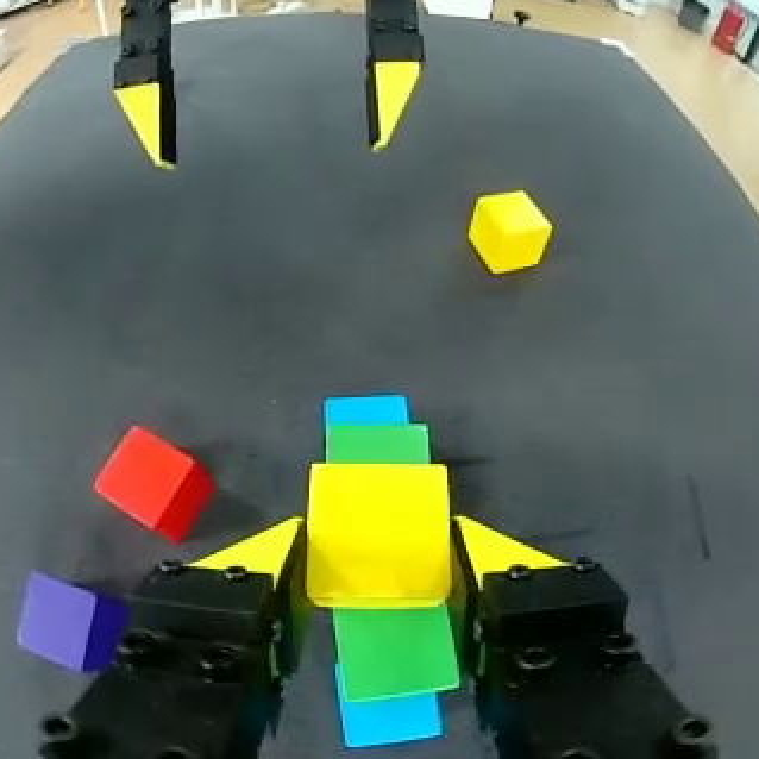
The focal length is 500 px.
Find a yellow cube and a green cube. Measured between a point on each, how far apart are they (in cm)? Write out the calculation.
Yellow cube: at (510, 229), depth ≈ 24.3 cm
Green cube: at (384, 443), depth ≈ 14.4 cm
Gap in the image plane ≈ 10.5 cm
Depth gap = 24.3 - 14.4 = 9.9 cm
Total distance = √(gap in the image plane² + depth gap²) = √(10.5² + 9.9²) = 14.4 cm
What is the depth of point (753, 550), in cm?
18.4
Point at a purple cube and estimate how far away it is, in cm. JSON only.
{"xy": [72, 626], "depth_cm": 12.3}
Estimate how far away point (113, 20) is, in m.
2.346
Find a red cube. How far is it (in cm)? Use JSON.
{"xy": [151, 479], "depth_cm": 15.8}
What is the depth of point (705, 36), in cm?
325.4
